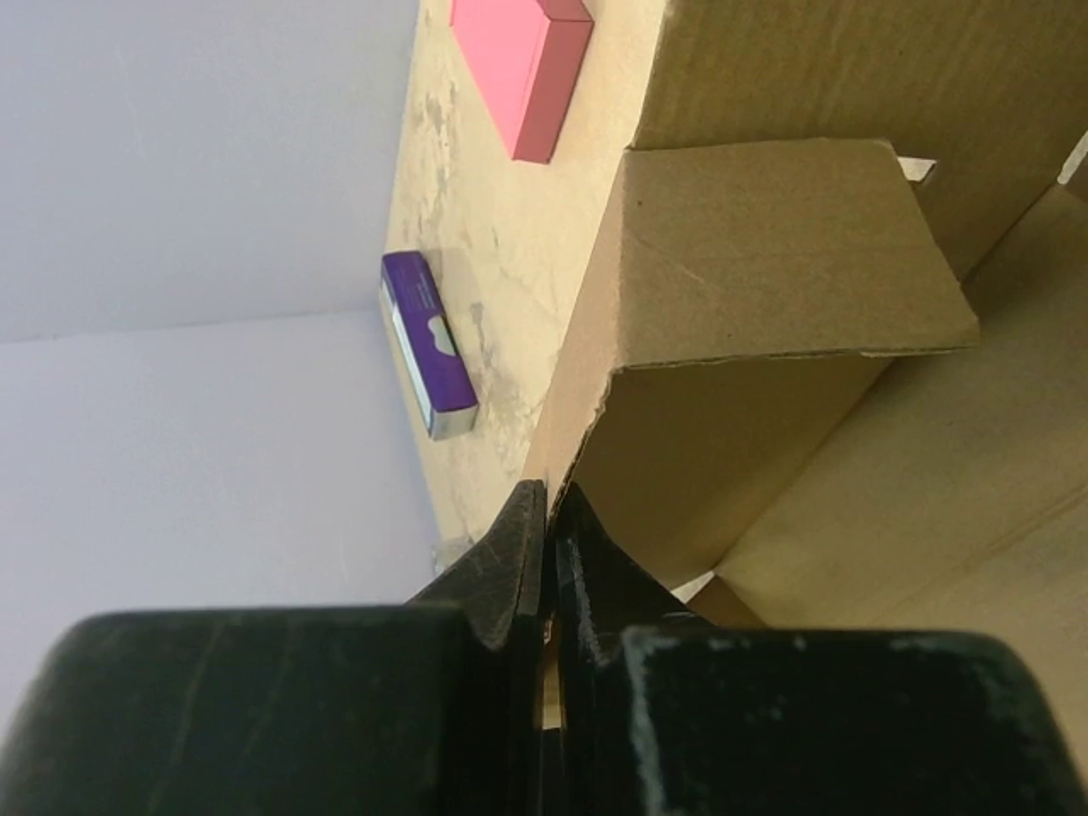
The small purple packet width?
Approx. 0.046 m.
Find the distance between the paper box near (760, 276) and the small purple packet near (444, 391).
Approx. 0.511 m.
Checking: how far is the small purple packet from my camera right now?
Approx. 0.584 m.
